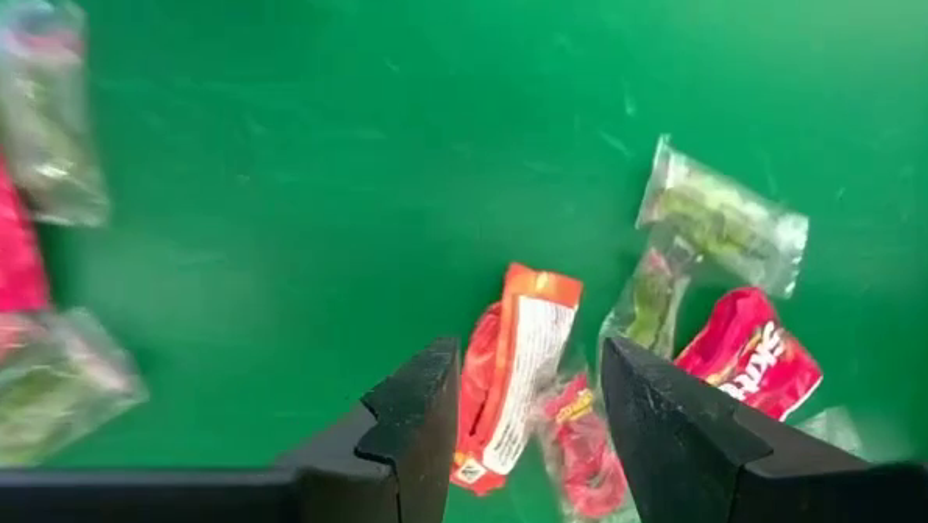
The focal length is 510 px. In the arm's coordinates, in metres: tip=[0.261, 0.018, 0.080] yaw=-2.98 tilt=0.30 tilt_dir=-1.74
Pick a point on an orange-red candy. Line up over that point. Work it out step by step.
Orange-red candy: pixel (512, 375)
Going straight down, the gripper lands at: (504, 311)
Gap right in the image ≈ 0.002 m
Gap up in the image ≈ -0.023 m
Image right, in the arm's axes = (cos(yaw), sin(yaw)) = (cos(-2.98), sin(-2.98)) = (-0.987, -0.161)
Image up, in the arm's axes = (-sin(yaw), cos(yaw)) = (0.161, -0.987)
Move = gap right × image right + gap up × image up = 0.002 × (-0.987, -0.161) + (-0.023) × (0.161, -0.987) = (-0.006, 0.022) m
Target = tip + move = (0.261, 0.018) + (-0.006, 0.022) = (0.255, 0.040) m
Length of the move = √((-0.006)² + 0.022²) = 0.023 m
Lined up already (within 0.02 m)? 0.023 ≥ 0.02, so no
